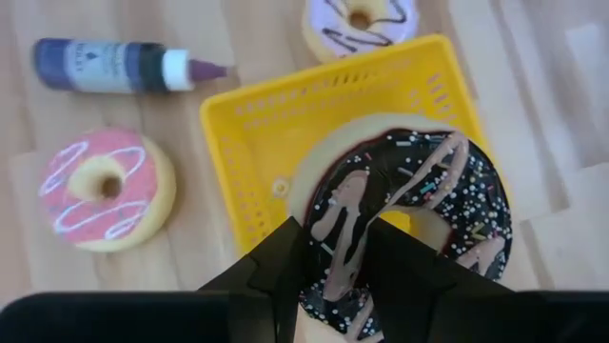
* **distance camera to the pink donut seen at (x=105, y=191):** 204 mm
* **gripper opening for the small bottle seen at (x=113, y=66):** 33 mm
